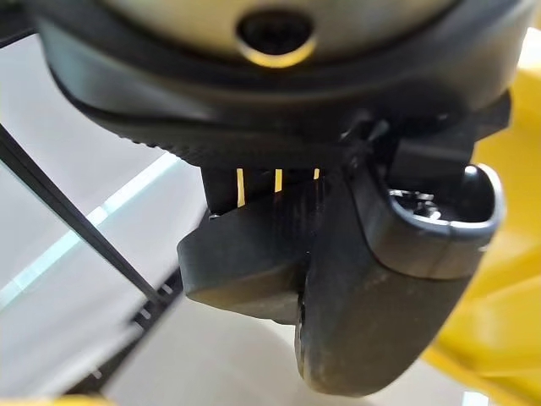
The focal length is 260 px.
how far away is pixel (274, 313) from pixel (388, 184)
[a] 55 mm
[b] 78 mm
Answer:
[b]
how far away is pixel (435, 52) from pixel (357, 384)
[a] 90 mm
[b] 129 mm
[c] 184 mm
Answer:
[a]
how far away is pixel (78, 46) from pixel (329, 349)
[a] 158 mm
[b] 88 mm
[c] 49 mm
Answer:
[b]
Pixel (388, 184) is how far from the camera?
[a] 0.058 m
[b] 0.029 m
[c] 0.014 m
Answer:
[a]
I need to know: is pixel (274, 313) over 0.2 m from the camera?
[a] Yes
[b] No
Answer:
[b]
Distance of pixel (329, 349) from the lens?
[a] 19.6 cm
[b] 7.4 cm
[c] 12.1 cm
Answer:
[b]
